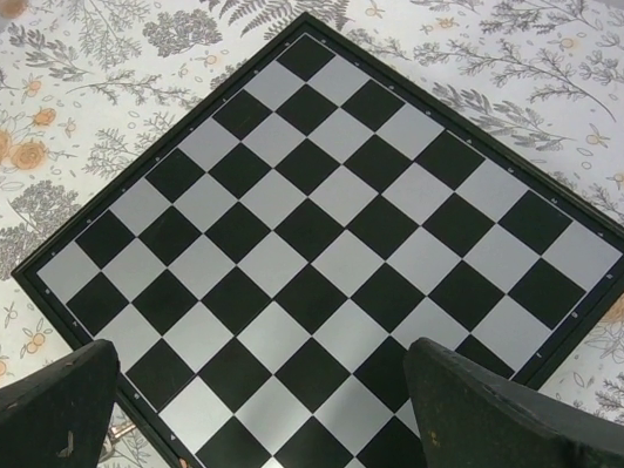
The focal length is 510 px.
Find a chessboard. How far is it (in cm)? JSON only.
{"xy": [326, 228], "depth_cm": 35.4}
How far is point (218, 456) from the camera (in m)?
0.317
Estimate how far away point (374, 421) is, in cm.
31.1
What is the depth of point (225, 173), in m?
0.379
